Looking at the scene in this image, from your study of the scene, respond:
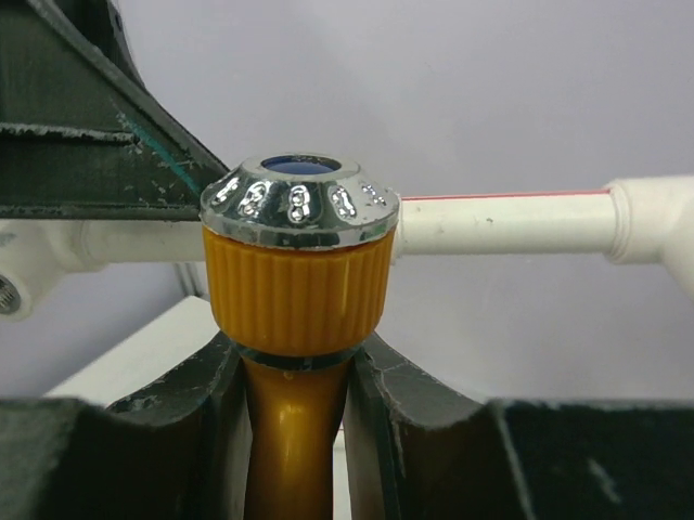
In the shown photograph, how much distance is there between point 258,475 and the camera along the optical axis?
3.65 inches

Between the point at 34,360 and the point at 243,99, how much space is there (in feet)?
1.693

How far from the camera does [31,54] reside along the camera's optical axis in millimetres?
121

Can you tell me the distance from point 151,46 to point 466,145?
1.656ft

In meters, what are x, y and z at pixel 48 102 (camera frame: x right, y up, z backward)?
(-0.084, 0.044, -0.123)

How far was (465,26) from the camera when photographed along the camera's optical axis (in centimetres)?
43.9

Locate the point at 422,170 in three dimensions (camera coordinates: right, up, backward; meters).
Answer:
(0.082, 0.099, -0.532)

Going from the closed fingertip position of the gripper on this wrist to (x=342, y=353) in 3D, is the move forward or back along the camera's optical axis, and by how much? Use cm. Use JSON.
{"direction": "back", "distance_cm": 5.5}

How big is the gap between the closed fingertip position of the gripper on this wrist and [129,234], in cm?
10.9

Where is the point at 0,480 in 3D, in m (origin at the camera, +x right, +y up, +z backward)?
(-0.023, -0.015, -0.029)

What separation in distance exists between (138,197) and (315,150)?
48.6 centimetres

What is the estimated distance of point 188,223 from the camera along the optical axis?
20.2cm

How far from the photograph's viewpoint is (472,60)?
1.475 ft

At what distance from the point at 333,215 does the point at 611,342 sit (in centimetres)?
51.6

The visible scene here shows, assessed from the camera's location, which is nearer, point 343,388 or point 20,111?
point 343,388

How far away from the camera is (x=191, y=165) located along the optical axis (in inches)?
5.29

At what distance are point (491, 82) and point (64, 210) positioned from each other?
419mm

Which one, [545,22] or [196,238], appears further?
[545,22]

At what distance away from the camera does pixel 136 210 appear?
0.432 feet

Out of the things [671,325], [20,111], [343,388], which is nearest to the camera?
[343,388]

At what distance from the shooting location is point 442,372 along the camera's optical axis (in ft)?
2.141

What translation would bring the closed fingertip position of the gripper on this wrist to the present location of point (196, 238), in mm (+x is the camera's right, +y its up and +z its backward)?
(-51, 27, -53)

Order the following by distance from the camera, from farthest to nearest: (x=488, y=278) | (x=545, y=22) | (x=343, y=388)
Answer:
(x=488, y=278), (x=545, y=22), (x=343, y=388)

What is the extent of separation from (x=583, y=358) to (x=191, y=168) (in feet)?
1.683

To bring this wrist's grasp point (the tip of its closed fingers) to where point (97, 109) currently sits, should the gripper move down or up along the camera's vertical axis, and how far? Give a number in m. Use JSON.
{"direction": "up", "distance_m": 0.060}

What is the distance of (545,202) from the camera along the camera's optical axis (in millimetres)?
186
